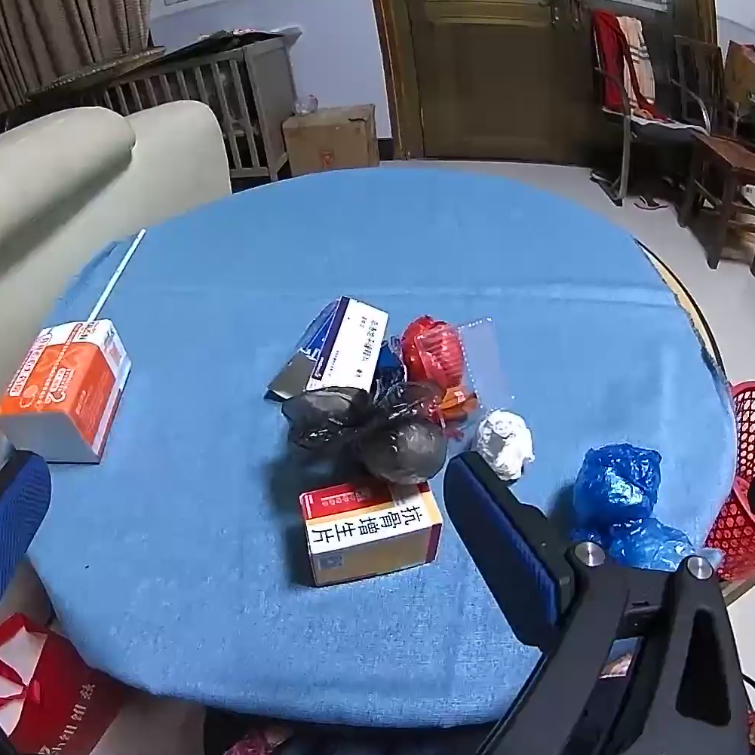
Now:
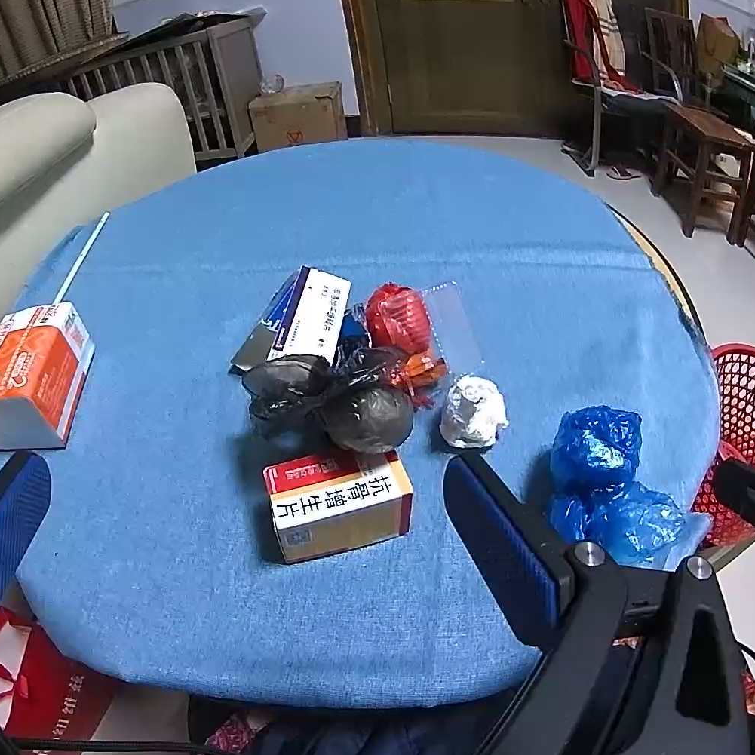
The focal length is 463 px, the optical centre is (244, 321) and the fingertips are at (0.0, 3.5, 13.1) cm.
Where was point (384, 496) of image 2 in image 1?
[415, 525]
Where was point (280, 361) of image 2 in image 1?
[321, 391]
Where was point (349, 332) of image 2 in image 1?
[385, 363]
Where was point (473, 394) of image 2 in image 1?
[503, 429]
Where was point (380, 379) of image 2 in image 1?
[418, 414]
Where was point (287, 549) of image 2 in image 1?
[319, 573]
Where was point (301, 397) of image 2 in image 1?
[340, 427]
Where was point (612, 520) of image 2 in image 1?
[629, 555]
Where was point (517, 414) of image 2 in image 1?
[542, 449]
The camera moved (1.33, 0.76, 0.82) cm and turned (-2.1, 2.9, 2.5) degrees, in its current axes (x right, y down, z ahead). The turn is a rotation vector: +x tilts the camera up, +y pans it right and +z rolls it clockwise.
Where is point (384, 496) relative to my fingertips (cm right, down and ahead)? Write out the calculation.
Match in image 1: (415, 525)
Lens distortion: too large to triangulate
Depth by eye ≈ 22.8 cm
Right of the camera ≈ 7.6 cm
Down from the camera ≈ 9.4 cm
From the fingertips = (right, down, depth) - fingertips = (7.6, 9.4, 22.8) - (0.0, 3.5, 13.1) = (7.6, 5.9, 9.7) cm
Between the fingers? no
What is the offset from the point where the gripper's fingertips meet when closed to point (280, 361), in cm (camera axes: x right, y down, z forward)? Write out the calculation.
Match in image 1: (321, 391)
Lens distortion: too large to triangulate
Depth by eye ≈ 27.3 cm
Right of the camera = (x - centre x) * depth / focal length = (280 - 244) * 27.3 / 463 = 2.1 cm
Down from the camera = (y - centre y) * depth / focal length = (361 - 321) * 27.3 / 463 = 2.4 cm
From the fingertips = (right, down, depth) - fingertips = (2.1, 2.4, 27.3) - (0.0, 3.5, 13.1) = (2.1, -1.1, 14.2) cm
Between the fingers? no
